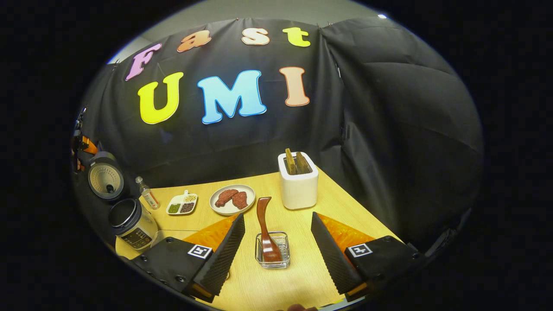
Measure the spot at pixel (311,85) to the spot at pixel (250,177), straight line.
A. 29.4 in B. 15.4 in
A
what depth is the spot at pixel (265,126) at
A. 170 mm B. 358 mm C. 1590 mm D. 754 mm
D
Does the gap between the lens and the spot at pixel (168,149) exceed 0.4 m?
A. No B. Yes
B
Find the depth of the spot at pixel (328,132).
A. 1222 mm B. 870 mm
B
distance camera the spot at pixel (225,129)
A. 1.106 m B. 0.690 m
B
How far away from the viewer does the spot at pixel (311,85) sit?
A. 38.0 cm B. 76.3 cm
B
